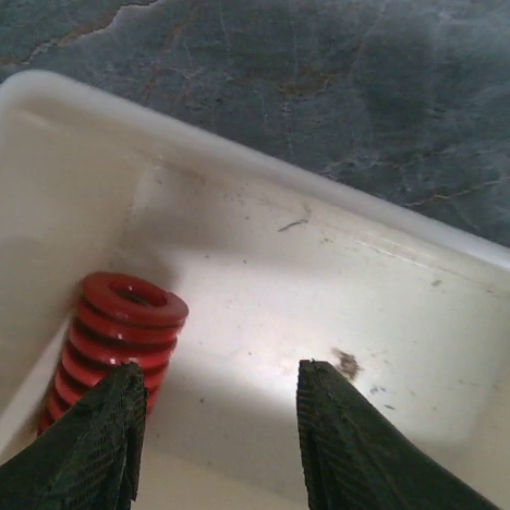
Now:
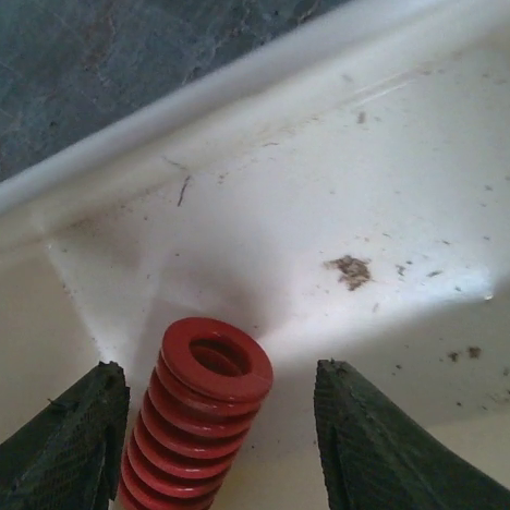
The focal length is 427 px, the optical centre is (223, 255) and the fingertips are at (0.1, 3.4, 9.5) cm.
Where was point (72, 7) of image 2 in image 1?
[311, 45]
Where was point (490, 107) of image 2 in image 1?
[499, 337]
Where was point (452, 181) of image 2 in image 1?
[446, 361]
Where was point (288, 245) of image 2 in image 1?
[325, 318]
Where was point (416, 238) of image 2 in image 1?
[400, 378]
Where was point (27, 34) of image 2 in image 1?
[261, 27]
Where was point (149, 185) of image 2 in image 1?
[273, 200]
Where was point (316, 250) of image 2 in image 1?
[338, 337]
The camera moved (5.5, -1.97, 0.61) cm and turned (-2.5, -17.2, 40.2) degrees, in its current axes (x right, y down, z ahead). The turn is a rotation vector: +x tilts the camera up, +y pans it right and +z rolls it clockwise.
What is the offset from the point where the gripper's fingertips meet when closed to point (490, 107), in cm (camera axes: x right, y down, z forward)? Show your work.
Same point in image 1: (499, 337)
Lens distortion: small
Without the rotation = (499, 337) rotated by (2.5, 17.2, -40.2) degrees = (700, 30)
Disparity in x = 700 − 490 = 210 px
Pixels from centre = 700 − 223 = 477 px
Depth = (focal length × move right − pixels from centre × move ahead) / disparity = (427 × 5.5 − 477 × 0.61) / 210 = (2348.5 − 290.97) / 210 = 2057.53 / 210 = 9.8 cm
Right of the camera = (x − centre x) × depth / focal length = (490 − 223) × 9.8 / 427 = 6.1 cm
Down from the camera = (y − centre y) × depth / focal length = (107 − 255) × 9.8 / 427 = -3.4 cm
Offset = (right, down, depth) − fingertips = (6.1, -3.4, 9.8) − (0.1, 3.4, 9.5) = (6.0, -6.8, 0.3) cm
If I closed now, would that point be between the fingertips? no
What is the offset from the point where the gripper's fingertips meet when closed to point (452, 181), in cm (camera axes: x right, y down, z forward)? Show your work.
Same point in image 1: (446, 361)
Lens distortion: small
Without the rotation = (446, 361) rotated by (2.5, 17.2, -40.2) degrees = (651, 105)
Disparity in x = 651 − 452 = 199 px
Pixels from centre = 651 − 223 = 428 px
Depth = (focal length × move right − pixels from centre × move ahead) / disparity = (427 × 5.5 − 428 × 0.61) / 199 = (2348.5 − 261.08) / 199 = 2087.42 / 199 = 10.5 cm
Right of the camera = (x − centre x) × depth / focal length = (452 − 223) × 10.5 / 427 = 5.6 cm
Down from the camera = (y − centre y) × depth / focal length = (181 − 255) × 10.5 / 427 = -1.8 cm
Offset = (right, down, depth) − fingertips = (5.6, -1.8, 10.5) − (0.1, 3.4, 9.5) = (5.5, -5.2, 1.0) cm
If I closed now, would that point be between the fingertips? no
